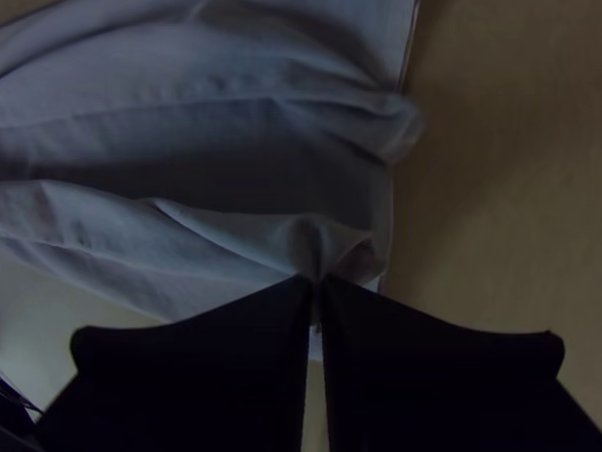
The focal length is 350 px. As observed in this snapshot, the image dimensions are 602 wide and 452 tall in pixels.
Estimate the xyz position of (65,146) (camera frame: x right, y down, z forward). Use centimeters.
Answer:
(-18.5, -5.6, 21.9)

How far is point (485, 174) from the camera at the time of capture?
179mm

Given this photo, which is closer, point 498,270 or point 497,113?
point 497,113

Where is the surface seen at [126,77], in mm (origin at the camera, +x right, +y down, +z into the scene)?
(-104, -85, 172)

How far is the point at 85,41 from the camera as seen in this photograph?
172 millimetres

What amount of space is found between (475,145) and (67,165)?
28.4cm

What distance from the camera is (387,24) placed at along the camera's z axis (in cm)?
15.5

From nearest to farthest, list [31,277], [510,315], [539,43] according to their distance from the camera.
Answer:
[539,43] < [510,315] < [31,277]

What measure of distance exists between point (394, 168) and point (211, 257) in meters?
0.11

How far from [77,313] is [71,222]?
11.0 cm

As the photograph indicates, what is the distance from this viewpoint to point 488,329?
208 millimetres

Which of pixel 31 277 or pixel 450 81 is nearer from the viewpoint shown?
pixel 450 81

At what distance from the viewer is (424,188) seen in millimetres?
188

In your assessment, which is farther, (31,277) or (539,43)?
(31,277)

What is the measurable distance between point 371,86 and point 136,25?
0.461 feet

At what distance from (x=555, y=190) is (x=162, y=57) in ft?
0.80

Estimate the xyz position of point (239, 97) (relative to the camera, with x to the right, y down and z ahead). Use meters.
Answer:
(-0.032, -0.065, 0.168)

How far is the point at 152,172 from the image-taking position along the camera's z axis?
201mm

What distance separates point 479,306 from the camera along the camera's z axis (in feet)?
0.67

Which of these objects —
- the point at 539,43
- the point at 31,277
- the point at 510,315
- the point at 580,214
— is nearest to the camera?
the point at 539,43

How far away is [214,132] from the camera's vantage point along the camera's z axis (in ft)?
0.59

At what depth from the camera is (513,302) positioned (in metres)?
0.20

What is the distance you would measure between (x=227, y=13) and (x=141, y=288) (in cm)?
18.1
